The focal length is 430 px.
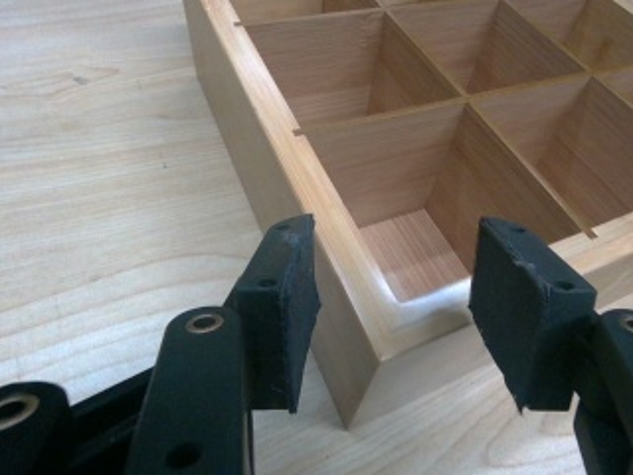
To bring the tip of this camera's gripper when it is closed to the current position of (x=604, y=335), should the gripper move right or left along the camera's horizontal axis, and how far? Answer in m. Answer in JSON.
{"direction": "right", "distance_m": 0.025}

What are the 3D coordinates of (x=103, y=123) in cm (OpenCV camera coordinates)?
(-11.6, -6.3, 24.7)

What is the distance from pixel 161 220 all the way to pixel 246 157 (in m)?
0.054

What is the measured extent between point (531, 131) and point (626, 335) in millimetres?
154

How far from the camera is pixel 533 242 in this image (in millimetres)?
83

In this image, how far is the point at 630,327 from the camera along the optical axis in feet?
0.211

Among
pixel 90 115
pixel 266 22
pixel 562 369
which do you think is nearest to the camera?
pixel 562 369

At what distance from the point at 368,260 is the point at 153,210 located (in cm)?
13.6

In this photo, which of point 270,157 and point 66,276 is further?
point 66,276

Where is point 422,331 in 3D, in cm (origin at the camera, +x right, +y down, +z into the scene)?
(2.6, 2.3, 10.4)

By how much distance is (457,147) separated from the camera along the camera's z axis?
0.172 m

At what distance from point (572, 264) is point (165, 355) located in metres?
0.110

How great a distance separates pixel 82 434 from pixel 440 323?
0.077 meters

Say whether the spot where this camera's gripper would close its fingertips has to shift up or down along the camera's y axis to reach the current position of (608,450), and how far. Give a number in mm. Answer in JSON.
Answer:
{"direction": "down", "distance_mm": 25}

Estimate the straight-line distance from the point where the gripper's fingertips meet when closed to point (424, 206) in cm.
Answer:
10.7

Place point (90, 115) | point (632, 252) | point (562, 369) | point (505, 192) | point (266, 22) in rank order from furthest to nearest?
point (90, 115), point (266, 22), point (505, 192), point (632, 252), point (562, 369)

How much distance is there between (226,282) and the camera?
0.632 feet

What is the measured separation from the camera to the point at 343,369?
0.444ft

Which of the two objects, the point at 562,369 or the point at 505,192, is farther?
the point at 505,192

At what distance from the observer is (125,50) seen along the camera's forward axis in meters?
0.288

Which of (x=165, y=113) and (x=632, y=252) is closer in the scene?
(x=632, y=252)

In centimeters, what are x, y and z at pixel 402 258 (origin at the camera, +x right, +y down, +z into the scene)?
(4.0, 1.0, 19.6)

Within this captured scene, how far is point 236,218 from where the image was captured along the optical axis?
8.38 inches

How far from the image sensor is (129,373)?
16.9cm

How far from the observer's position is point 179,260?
198 mm

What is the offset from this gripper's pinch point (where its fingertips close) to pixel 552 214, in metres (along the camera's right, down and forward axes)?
(0.058, -0.015, 0.023)

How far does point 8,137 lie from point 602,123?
11.46 inches
